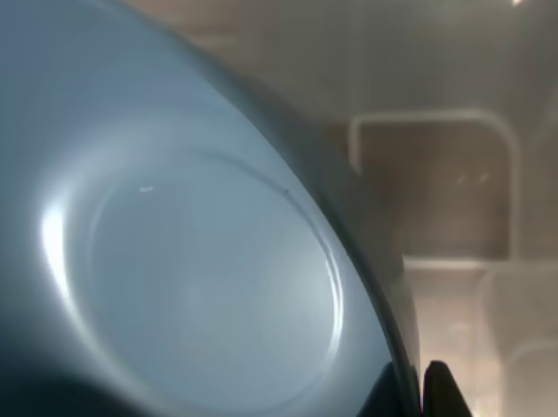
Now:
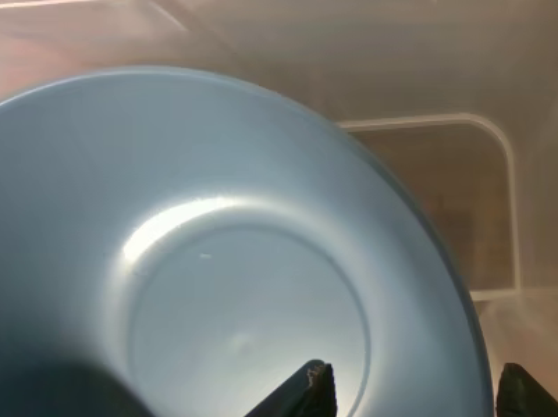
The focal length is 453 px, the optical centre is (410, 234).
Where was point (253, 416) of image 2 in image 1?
on the gripper
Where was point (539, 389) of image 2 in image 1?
on the gripper
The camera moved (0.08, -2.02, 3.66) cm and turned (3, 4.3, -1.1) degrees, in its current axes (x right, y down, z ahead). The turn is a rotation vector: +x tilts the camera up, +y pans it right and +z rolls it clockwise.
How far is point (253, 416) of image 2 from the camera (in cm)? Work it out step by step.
Match in image 1: it moves with the camera, so can't triangulate
Depth: about 7.3 cm
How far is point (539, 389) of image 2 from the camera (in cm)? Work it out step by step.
Match in image 1: it moves with the camera, so can't triangulate
Depth: about 8.1 cm
